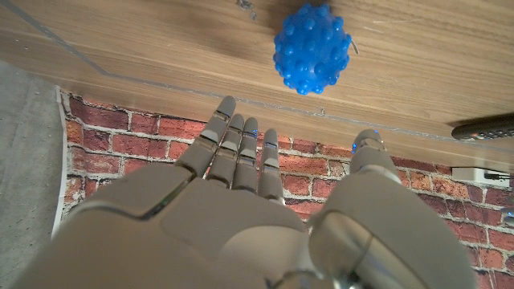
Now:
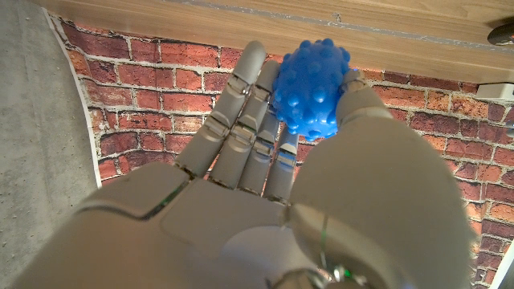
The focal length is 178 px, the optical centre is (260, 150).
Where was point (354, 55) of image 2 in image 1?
[337, 138]
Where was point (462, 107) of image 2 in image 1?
[443, 187]
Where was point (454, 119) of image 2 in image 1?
[439, 199]
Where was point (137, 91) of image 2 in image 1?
[127, 159]
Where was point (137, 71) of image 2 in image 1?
[132, 140]
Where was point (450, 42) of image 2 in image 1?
[420, 134]
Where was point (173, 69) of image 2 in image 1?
[168, 141]
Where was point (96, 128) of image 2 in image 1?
[69, 198]
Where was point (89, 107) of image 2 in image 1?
[69, 175]
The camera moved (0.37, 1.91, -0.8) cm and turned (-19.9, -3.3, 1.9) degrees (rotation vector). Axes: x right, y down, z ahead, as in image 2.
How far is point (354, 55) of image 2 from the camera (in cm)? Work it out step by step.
Same point in image 1: (337, 138)
Lens distortion: small, but non-square pixels can throw off triangulation
Depth by eye ≈ 48.1 cm
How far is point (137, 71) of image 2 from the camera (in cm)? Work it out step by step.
Same point in image 1: (132, 140)
Lens distortion: small, but non-square pixels can throw off triangulation
Depth by eye ≈ 57.1 cm
